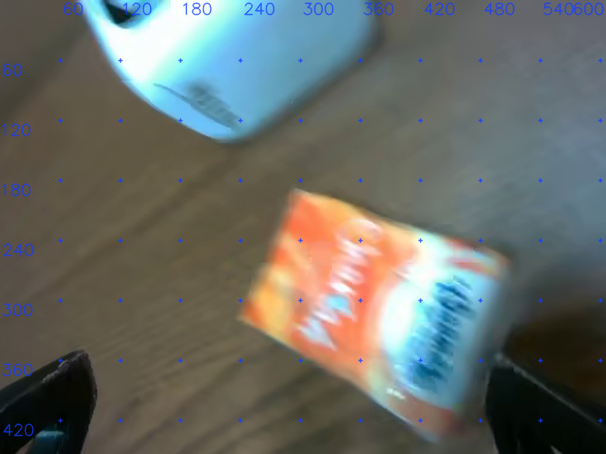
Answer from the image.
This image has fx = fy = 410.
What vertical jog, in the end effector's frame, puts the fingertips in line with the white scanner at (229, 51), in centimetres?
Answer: Roughly 6.7 cm up.
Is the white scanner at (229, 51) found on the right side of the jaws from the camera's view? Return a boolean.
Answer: false
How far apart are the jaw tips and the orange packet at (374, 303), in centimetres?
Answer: 3.7 cm, roughly.
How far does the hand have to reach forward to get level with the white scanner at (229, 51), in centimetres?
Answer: The white scanner at (229, 51) is 9.2 cm ahead.
